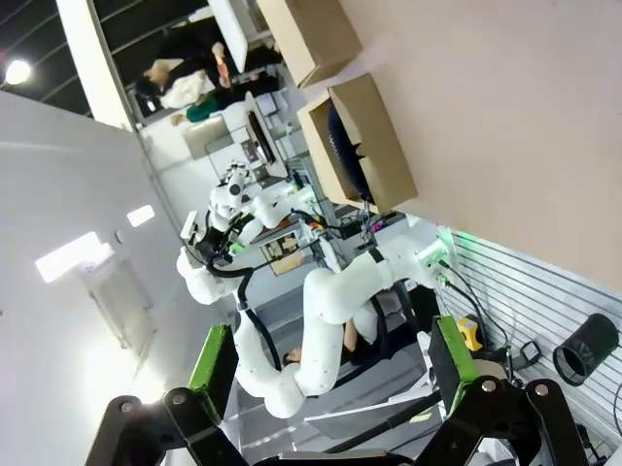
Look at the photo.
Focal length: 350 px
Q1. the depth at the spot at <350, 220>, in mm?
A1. 2588 mm

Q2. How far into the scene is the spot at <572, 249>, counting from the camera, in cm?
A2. 31.0 cm

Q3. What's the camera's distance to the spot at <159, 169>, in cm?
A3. 553.5 cm

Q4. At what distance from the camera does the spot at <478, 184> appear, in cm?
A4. 44.0 cm

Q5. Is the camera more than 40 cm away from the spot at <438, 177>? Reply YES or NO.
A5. YES

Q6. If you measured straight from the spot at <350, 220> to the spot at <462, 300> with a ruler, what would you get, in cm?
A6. 166.7 cm

